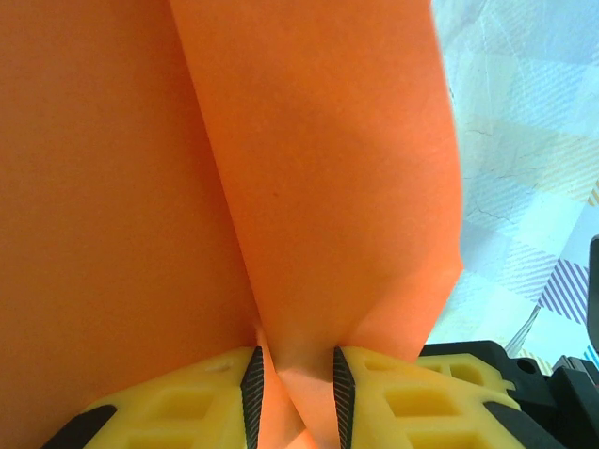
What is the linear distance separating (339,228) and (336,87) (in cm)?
2.8

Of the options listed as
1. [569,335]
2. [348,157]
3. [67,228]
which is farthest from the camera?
[569,335]

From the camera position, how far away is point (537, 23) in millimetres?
136

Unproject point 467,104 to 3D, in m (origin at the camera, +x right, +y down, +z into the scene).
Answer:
(0.055, -0.040, 0.121)

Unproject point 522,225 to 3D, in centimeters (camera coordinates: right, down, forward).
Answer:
(15.3, 0.1, 25.4)

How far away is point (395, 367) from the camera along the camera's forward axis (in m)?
0.076

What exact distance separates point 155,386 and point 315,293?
0.038m

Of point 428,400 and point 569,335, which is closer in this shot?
point 428,400

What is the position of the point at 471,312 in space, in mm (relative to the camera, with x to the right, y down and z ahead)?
(116, 59, 250)

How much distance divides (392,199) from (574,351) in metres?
0.673

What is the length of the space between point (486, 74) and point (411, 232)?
0.241 ft

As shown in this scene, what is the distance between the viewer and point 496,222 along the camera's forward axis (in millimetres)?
206

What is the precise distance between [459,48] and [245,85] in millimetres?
75

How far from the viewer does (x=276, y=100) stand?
0.063m

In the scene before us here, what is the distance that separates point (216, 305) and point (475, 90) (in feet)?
0.352

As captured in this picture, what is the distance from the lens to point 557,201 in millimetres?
317

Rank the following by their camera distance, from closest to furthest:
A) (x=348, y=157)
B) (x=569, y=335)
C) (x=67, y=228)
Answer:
(x=67, y=228) → (x=348, y=157) → (x=569, y=335)

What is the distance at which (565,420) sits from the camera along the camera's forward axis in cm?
12.1

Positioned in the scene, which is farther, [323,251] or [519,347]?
[519,347]

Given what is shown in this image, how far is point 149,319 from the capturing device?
0.066 metres

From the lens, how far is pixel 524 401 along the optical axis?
122 mm

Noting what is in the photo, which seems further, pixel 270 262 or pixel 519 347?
pixel 519 347

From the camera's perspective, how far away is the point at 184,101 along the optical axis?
0.056 meters
